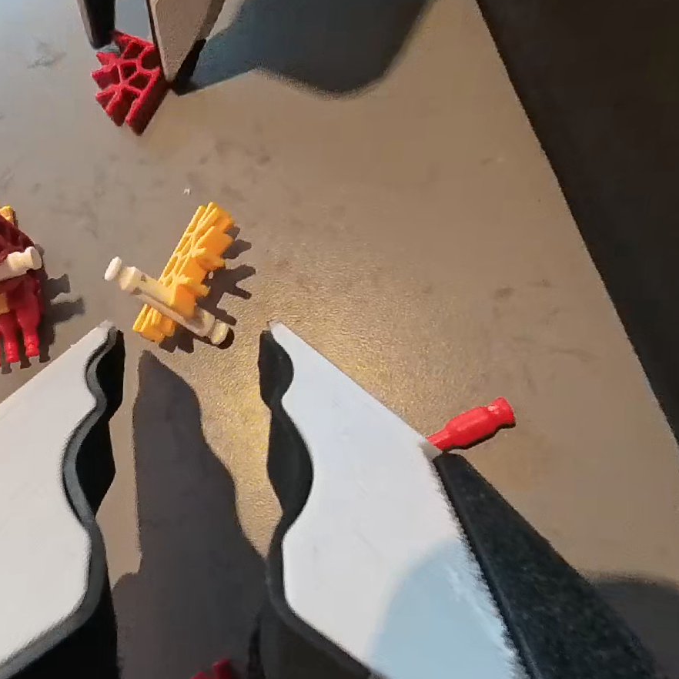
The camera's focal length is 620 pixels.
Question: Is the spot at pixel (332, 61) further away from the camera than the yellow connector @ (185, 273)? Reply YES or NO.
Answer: YES

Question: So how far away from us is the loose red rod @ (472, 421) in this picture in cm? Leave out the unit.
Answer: 14.1

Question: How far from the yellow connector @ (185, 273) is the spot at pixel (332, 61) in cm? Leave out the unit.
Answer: 7.1

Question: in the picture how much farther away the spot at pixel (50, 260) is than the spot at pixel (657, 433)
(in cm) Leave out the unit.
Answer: 2.5

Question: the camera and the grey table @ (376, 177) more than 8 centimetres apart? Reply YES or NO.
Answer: YES

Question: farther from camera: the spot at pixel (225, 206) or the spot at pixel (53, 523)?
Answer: spot at pixel (225, 206)

